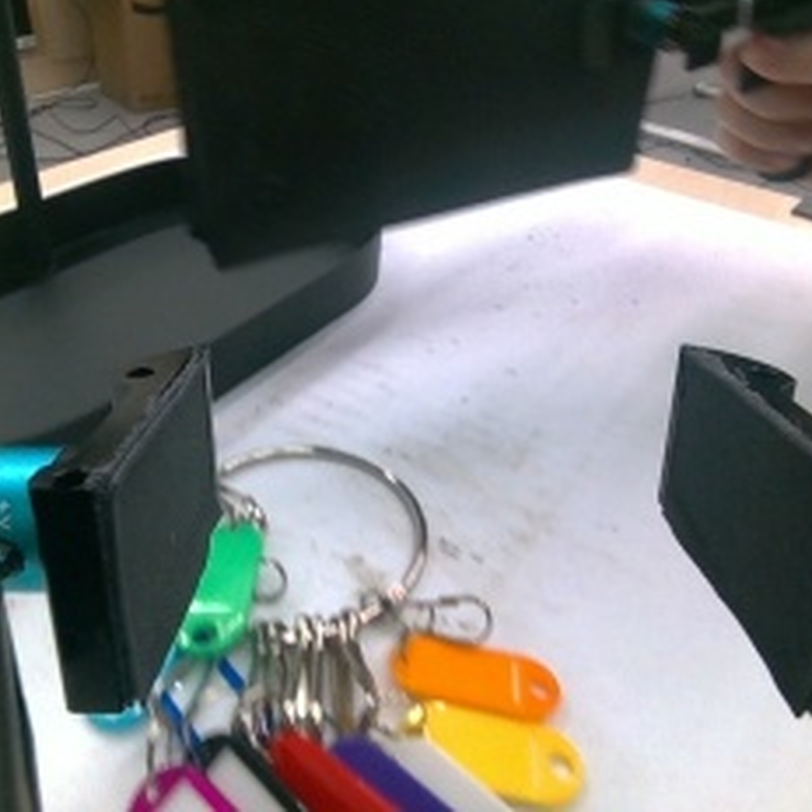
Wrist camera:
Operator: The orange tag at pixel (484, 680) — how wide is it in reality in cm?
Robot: 1.7 centimeters
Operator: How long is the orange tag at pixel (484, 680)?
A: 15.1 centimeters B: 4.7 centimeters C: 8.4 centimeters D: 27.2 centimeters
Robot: B
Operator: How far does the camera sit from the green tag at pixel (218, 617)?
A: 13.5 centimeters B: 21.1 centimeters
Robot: B
